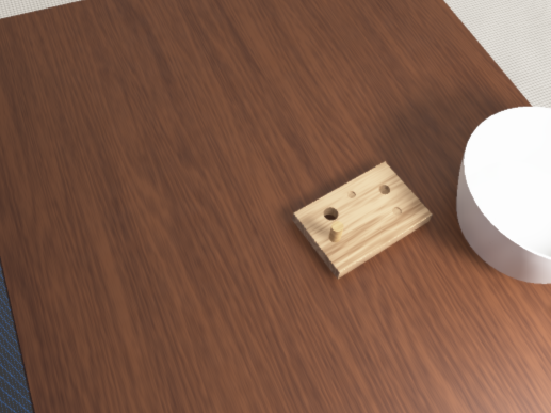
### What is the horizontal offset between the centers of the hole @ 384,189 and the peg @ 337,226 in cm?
around 9 cm

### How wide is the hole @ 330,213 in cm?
around 2 cm

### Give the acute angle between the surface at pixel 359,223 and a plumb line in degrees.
around 90°

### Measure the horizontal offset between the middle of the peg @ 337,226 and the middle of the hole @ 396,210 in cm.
around 9 cm

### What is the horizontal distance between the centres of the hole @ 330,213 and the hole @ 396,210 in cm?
around 8 cm

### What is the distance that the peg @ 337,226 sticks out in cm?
around 3 cm

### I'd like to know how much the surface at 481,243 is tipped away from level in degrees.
around 76°

